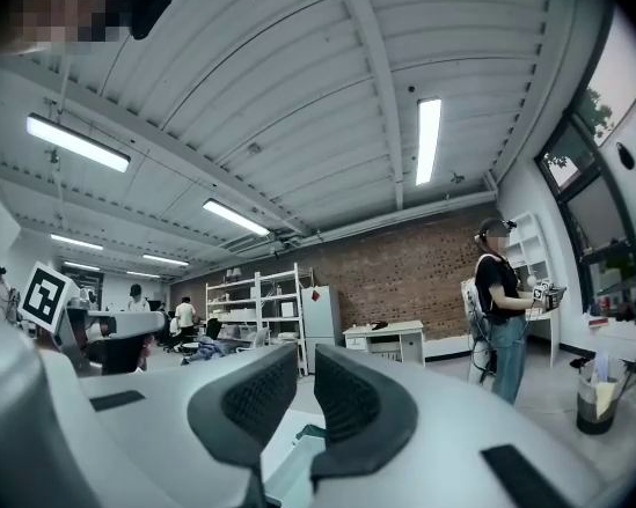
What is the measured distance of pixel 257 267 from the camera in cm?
454.8

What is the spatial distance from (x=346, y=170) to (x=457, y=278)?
8.617 feet

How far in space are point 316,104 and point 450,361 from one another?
3991 mm

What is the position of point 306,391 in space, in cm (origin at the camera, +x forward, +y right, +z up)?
(216.2, -15.2, -203.3)

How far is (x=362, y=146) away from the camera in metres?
1.95

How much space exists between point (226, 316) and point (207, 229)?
2.12m

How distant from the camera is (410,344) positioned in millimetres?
2568

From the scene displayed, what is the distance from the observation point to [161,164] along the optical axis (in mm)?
1600

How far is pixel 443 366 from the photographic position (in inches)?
86.40

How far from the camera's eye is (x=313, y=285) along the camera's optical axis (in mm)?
3731

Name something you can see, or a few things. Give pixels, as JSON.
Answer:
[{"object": "pan", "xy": [298, 480]}]

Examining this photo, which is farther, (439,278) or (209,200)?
(439,278)

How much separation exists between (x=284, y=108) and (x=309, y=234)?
2798 mm

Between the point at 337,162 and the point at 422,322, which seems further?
the point at 422,322

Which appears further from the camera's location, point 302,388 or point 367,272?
point 367,272

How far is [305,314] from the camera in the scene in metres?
3.03

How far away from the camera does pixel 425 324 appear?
107.34 inches

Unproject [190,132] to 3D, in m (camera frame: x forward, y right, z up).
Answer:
(1.371, -1.308, 1.296)
